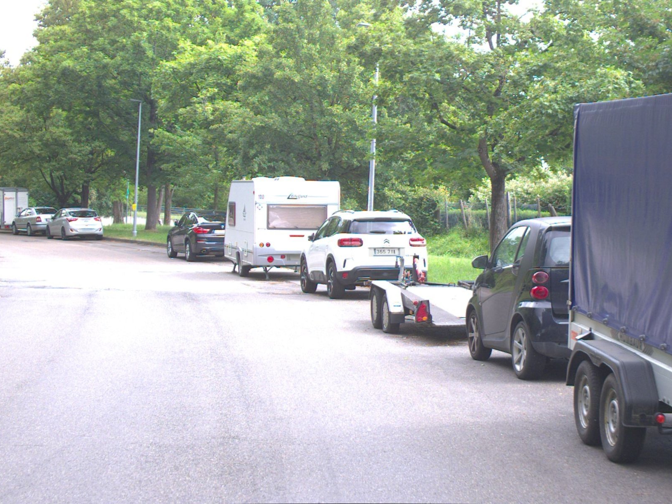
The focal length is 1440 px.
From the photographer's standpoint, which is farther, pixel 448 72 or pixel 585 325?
pixel 448 72

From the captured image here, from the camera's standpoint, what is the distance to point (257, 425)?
35.3 ft

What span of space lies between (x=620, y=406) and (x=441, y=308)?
8.23 m

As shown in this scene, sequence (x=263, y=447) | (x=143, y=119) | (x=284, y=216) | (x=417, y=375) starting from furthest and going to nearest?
(x=143, y=119), (x=284, y=216), (x=417, y=375), (x=263, y=447)

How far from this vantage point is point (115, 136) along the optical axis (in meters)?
68.3

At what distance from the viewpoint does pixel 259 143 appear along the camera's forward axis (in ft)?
147

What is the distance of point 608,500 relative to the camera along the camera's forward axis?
8.06 m

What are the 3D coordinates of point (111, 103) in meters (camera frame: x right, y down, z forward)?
(-10.33, -6.78, 66.09)

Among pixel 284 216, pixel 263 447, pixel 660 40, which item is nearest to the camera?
pixel 263 447

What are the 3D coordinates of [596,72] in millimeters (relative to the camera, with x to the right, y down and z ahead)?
(4121, -2834, 22752)

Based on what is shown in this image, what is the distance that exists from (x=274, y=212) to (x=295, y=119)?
10264mm

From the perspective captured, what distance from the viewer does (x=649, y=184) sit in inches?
365

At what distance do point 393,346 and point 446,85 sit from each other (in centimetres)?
1159

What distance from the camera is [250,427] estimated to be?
10.7 meters

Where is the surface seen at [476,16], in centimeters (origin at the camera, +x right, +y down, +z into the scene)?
(270, -450, 2764)

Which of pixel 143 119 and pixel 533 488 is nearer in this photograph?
pixel 533 488

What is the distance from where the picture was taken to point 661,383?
28.8ft

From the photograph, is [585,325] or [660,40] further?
[660,40]

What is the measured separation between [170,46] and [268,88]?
62.6ft

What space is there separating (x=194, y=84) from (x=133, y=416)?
138 ft

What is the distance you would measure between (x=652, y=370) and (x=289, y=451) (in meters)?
2.48

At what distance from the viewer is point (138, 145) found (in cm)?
6876

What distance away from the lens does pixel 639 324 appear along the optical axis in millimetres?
9493
